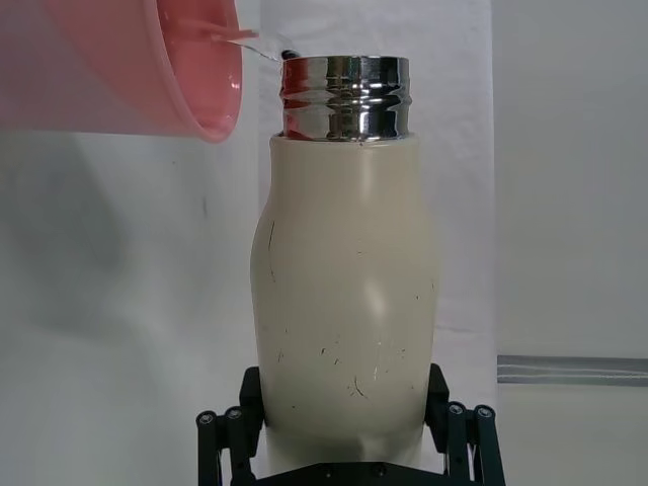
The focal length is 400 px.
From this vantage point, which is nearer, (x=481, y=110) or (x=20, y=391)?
(x=20, y=391)

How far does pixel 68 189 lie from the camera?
0.17 meters

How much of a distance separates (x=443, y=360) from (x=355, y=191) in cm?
44.3

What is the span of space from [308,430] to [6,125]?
0.470ft

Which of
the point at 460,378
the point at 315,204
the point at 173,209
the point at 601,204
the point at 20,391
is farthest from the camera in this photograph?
the point at 601,204

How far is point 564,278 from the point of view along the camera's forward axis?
69.6 centimetres

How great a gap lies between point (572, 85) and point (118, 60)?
0.78 meters

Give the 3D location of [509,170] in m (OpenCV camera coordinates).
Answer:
(0.317, -0.138, 0.696)

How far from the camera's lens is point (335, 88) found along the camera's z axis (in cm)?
10.8

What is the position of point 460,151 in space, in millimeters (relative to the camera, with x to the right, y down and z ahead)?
(168, -125, 508)

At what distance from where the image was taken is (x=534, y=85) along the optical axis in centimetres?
68.1

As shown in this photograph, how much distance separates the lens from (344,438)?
0.14 m

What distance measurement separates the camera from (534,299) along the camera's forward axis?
0.70 meters

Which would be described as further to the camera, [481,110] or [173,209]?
[481,110]

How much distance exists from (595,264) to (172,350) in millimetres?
717

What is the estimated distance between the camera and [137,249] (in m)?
0.21

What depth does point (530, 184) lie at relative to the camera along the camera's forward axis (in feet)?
2.27

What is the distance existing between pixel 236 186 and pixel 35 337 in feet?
0.81

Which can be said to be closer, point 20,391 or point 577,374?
point 20,391

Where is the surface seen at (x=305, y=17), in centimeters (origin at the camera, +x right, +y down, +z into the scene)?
(-3.2, -31.1, 53.2)

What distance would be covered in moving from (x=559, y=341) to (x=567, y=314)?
0.165 feet

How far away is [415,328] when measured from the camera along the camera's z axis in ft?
0.43

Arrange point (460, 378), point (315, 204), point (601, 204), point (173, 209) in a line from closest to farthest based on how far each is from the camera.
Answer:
point (315, 204) < point (173, 209) < point (460, 378) < point (601, 204)
